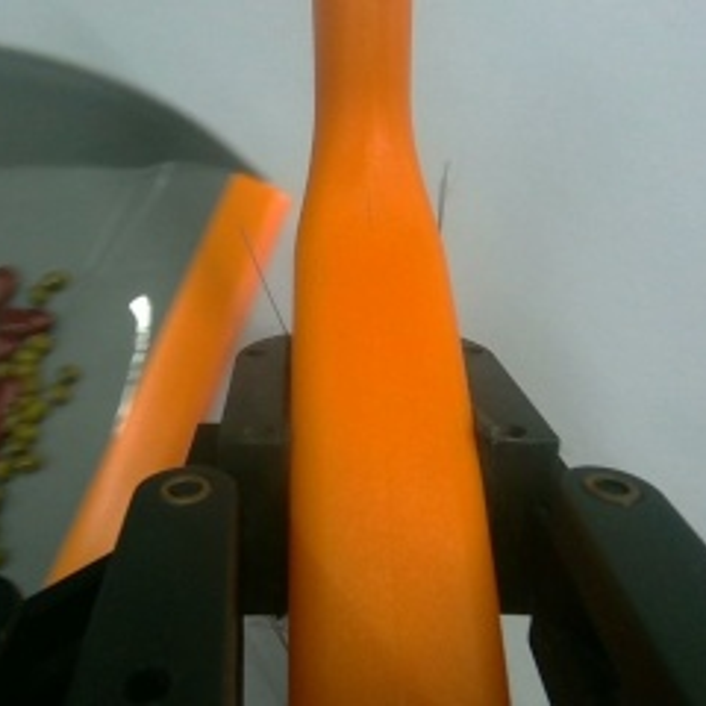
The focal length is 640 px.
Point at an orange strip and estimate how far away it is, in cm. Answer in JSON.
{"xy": [195, 342], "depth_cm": 15.3}
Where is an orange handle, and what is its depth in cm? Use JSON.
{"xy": [395, 639], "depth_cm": 6.6}
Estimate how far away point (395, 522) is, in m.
0.07
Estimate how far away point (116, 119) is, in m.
0.19
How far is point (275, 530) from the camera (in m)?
0.08
